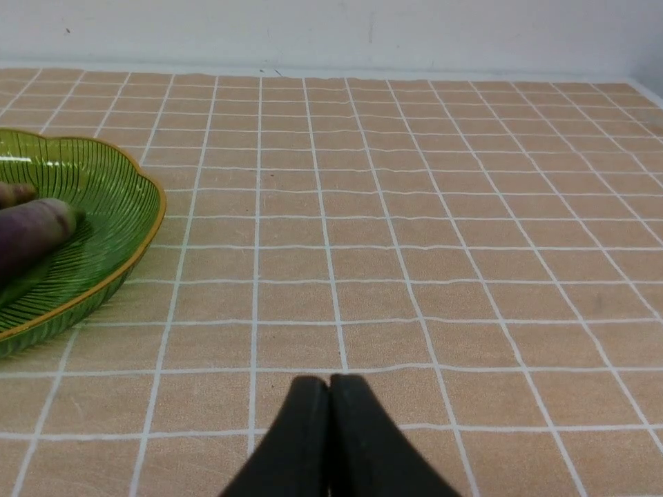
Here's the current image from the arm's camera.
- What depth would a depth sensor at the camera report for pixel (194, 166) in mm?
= 516
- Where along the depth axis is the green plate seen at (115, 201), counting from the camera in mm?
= 419
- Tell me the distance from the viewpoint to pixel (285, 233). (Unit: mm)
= 438
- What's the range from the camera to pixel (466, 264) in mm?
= 419
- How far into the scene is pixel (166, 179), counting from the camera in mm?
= 494
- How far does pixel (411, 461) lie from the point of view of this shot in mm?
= 84
